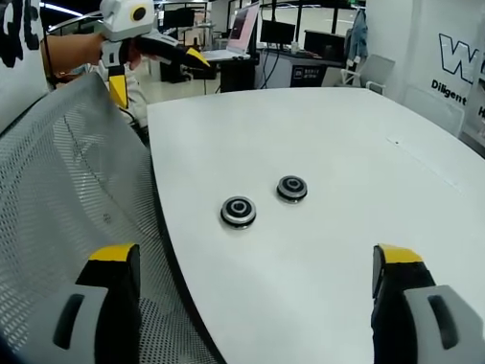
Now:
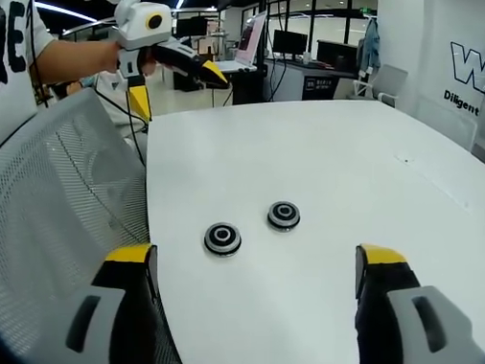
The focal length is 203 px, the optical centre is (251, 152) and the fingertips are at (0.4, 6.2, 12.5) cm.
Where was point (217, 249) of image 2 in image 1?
[234, 221]
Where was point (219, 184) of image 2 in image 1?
[227, 162]
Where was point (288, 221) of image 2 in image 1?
[296, 193]
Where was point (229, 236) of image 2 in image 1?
[245, 208]
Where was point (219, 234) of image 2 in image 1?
[235, 206]
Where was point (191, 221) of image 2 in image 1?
[204, 197]
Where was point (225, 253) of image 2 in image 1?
[242, 225]
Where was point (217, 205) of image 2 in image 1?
[226, 181]
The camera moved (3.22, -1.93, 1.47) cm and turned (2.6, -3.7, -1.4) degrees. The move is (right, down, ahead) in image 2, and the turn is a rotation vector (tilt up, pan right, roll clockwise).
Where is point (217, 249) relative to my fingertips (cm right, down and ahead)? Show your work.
Same point in image 1: (234, 221)
Lens distortion: too large to triangulate
Estimated depth ≈ 20.8 cm
Right of the camera ≈ -3.8 cm
Down from the camera ≈ 10.9 cm
From the fingertips = (right, down, depth) − fingertips = (-3.8, 10.9, 20.8) − (0.4, 6.2, 12.5) = (-4.2, 4.7, 8.3) cm
Between the fingers? no
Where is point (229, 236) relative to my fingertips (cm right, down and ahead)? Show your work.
Same point in image 1: (245, 208)
Lens distortion: small
Without the rotation = (245, 208) rotated by (-2.6, 3.7, 1.4) degrees = (257, 218)
Disparity in x = 257 − 229 = 28 px
Pixels from centre = 257 − 251 = 6 px
Depth = (focal length × move right − pixels from centre × move ahead) / disparity = (203 × 3.22 − 6 × 1.47) / 28 = (653.66 − 8.82) / 28 = 644.84 / 28 = 23.0 cm
Right of the camera ≈ -2.6 cm
Down from the camera ≈ 10.1 cm
From the fingertips = (right, down, depth) − fingertips = (-2.6, 10.1, 23.0) − (0.4, 6.2, 12.5) = (-3.0, 3.9, 10.5) cm
Between the fingers? no
